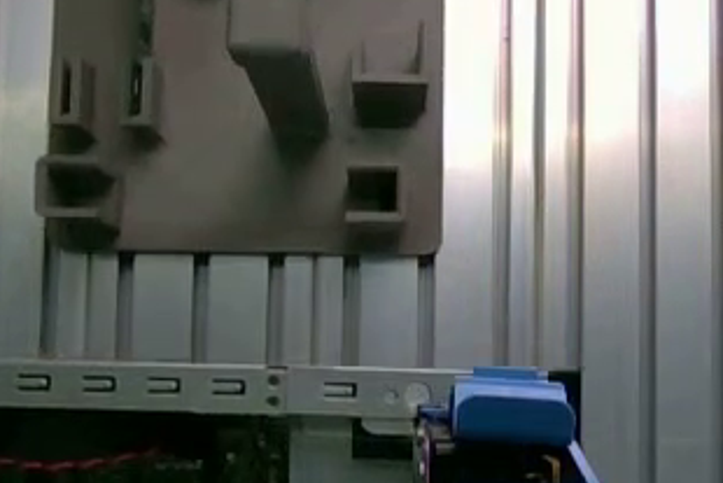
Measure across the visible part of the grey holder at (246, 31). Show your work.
Real size ≈ 20.5 cm
Edges: (55, 46), (443, 49)
Size in pixels = sqrt((443 - 55)^2 + (49 - 46)^2) = 388 px
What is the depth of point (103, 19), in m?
0.49
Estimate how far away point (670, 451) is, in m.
0.49
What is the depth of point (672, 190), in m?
0.50
